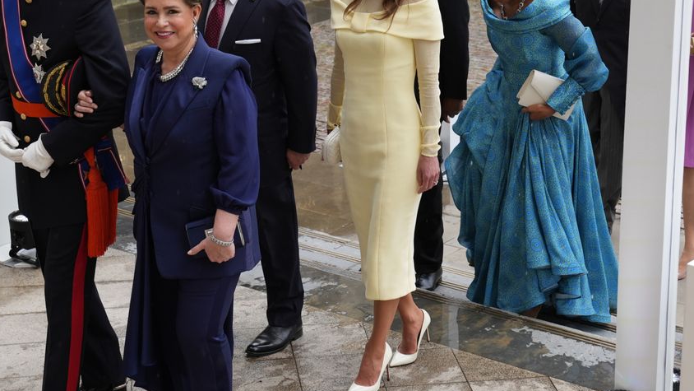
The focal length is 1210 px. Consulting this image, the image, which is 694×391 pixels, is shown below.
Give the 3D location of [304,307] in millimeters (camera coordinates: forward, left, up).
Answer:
(5097, 178, -469)

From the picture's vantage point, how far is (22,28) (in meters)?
3.81

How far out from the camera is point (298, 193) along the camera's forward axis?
688 cm

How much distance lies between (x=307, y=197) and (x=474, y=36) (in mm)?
4224

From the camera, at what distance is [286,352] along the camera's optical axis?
15.3ft

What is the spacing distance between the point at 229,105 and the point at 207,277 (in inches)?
20.5

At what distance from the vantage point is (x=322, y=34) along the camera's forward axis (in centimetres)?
1062

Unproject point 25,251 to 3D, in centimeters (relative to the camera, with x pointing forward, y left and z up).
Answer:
(558, 148, -26)

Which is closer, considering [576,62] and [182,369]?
[182,369]

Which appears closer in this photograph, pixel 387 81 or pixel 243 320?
pixel 387 81

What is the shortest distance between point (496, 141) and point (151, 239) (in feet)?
5.94

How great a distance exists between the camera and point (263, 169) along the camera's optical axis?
452cm

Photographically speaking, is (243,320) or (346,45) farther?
(243,320)

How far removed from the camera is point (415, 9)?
4028mm

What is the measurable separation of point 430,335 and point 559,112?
1.01 meters

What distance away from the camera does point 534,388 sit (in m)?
4.31

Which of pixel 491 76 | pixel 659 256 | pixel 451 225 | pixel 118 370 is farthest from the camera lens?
pixel 451 225

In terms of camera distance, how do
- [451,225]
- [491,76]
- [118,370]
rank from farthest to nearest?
[451,225] → [491,76] → [118,370]

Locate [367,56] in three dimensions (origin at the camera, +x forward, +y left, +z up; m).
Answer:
(4.08, -0.07, 0.47)

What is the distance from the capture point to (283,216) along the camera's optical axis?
4.61 metres

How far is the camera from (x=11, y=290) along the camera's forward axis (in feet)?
17.3

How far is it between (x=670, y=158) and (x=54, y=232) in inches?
75.1

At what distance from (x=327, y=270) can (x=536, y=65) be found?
1433mm
